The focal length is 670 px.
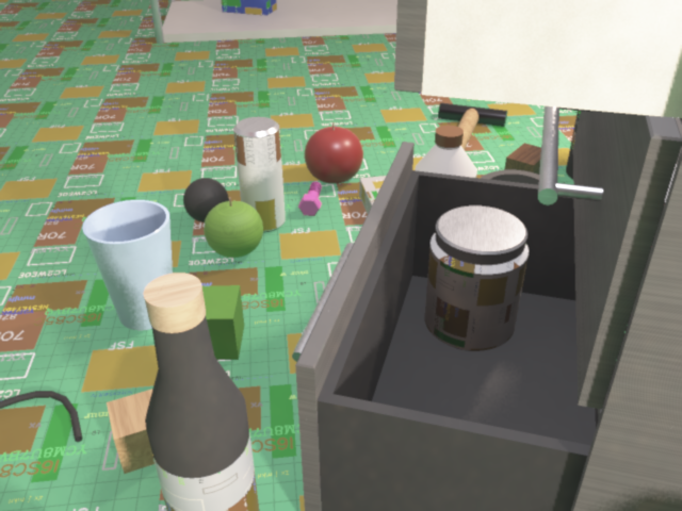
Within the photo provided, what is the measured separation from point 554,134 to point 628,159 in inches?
5.32

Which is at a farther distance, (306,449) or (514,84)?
(306,449)

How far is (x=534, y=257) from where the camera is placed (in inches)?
26.77

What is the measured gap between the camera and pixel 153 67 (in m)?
1.350

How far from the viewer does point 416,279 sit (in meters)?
0.729

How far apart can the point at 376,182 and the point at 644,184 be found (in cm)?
60.4

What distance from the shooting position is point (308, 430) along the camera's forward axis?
0.429 m

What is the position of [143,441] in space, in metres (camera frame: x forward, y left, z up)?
(0.520, 0.155, -0.145)

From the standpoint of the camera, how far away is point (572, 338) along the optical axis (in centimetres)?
64.7

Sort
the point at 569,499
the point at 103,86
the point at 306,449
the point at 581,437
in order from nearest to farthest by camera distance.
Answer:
the point at 569,499 → the point at 306,449 → the point at 581,437 → the point at 103,86

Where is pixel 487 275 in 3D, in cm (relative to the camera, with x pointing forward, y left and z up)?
(57.5, -12.7, -1.7)

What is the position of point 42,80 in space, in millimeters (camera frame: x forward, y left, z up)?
(1293, 581, 341)

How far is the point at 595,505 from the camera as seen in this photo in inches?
15.06

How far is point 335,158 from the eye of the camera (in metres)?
0.882

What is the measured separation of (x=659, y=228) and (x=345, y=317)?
22.9 centimetres

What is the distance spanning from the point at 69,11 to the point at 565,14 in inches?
69.10

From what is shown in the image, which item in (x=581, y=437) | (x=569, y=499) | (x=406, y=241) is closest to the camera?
(x=569, y=499)

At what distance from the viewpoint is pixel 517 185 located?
2.111ft

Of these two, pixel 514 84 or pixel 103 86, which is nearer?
pixel 514 84

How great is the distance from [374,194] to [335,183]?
87 millimetres

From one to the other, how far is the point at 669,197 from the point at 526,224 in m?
0.392

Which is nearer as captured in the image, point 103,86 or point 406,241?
point 406,241

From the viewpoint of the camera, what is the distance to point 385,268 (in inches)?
21.50
